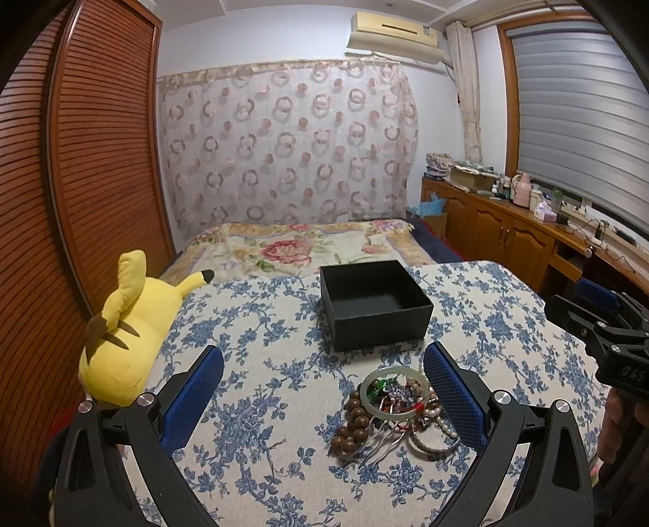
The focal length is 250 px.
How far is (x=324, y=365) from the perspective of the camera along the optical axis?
29.1 cm

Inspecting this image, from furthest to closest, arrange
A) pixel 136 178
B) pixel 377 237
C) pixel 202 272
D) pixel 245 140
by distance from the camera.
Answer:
pixel 245 140, pixel 377 237, pixel 136 178, pixel 202 272

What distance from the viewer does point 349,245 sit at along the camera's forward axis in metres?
1.314

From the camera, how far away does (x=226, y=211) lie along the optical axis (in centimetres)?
208.6

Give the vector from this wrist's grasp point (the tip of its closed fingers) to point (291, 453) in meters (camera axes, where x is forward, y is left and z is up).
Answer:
(0.061, 0.031, -0.133)

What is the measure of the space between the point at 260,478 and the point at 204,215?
2.279 metres

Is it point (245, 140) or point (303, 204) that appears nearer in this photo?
point (245, 140)

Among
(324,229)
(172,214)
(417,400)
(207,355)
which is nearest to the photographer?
(207,355)

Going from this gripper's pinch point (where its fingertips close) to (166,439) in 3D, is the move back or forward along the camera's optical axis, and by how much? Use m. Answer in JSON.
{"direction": "back", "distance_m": 0.079}

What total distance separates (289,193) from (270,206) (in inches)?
7.95

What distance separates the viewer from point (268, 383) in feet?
0.872

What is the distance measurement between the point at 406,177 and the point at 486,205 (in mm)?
916

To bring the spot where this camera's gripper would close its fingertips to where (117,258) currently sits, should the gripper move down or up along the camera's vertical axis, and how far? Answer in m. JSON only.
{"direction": "up", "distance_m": 0.101}

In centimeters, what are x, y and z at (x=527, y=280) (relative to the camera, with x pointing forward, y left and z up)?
(113.6, -122.5, -2.9)

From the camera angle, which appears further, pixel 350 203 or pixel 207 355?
pixel 350 203

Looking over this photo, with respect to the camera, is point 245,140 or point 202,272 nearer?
point 202,272

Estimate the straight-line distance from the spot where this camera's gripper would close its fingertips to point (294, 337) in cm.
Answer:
21.2

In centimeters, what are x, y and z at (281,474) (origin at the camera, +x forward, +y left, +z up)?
(17.2, 3.9, -18.0)

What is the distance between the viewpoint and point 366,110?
1.832 m

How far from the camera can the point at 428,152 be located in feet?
6.903

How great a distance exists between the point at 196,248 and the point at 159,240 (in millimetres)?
218

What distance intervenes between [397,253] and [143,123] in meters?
1.448

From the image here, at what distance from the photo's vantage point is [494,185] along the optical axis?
154.8cm

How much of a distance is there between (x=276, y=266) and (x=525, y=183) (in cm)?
172.9

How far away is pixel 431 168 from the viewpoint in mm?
2106

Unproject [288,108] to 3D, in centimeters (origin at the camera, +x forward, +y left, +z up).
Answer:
(175.0, 30.3, 141.1)

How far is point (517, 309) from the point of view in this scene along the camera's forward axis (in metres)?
0.353
